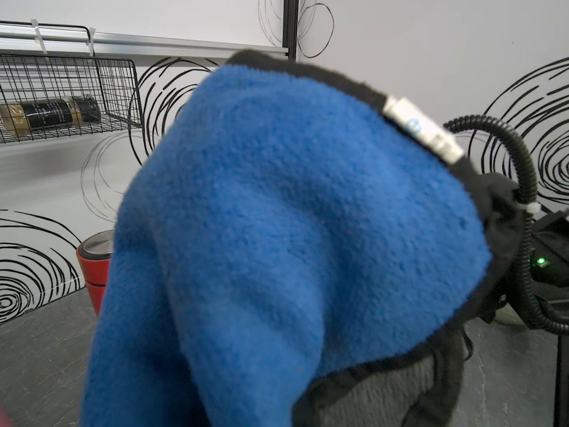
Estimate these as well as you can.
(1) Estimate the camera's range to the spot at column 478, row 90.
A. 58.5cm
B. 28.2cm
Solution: A.
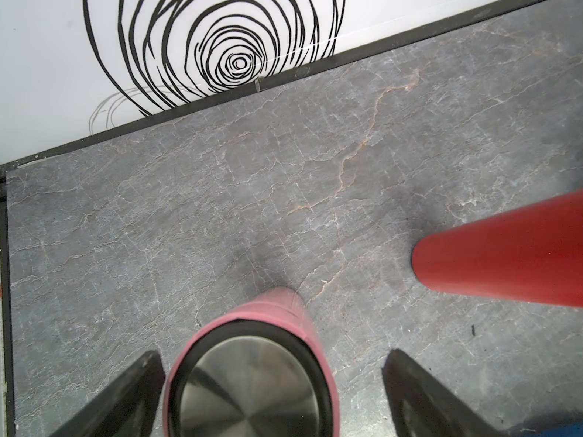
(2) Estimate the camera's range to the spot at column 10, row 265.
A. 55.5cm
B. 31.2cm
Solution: B.
